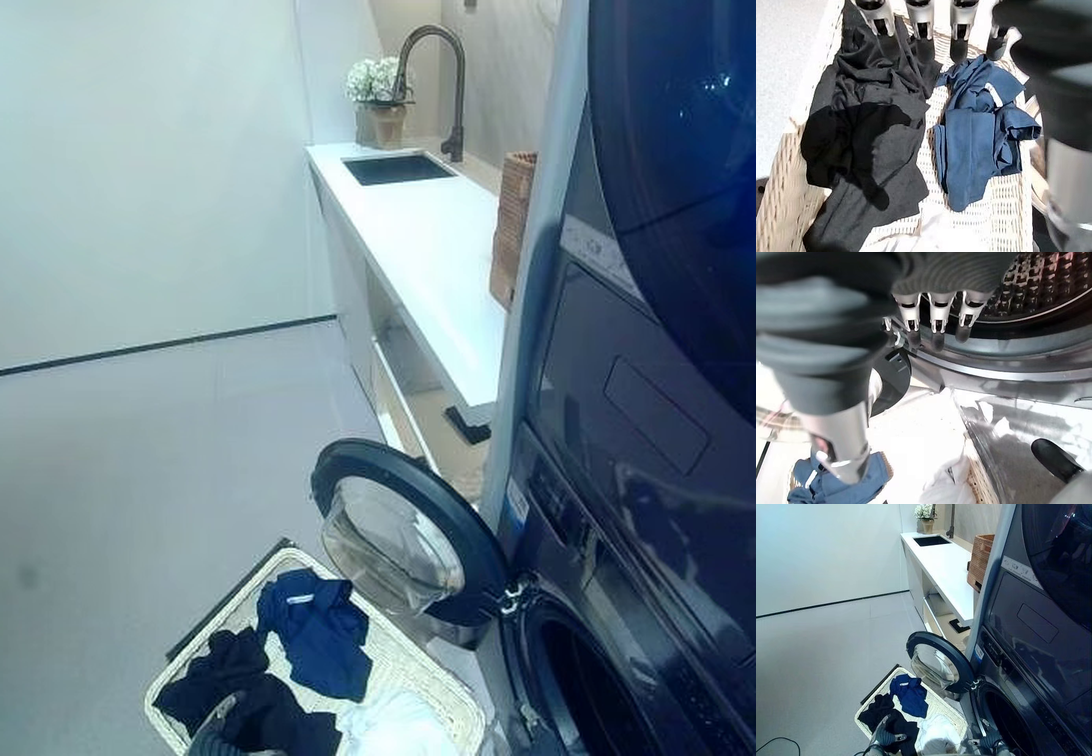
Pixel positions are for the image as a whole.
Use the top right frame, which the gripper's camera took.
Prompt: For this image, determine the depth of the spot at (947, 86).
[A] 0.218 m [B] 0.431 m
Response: B

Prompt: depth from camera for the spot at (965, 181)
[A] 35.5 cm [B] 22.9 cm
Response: A

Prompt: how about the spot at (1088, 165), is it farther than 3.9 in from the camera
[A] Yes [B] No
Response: B

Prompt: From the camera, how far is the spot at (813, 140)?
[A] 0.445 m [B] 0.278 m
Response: B

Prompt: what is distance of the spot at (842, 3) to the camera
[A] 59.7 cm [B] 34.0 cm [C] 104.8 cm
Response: B

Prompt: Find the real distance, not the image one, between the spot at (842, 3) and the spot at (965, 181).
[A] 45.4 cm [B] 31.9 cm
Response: B

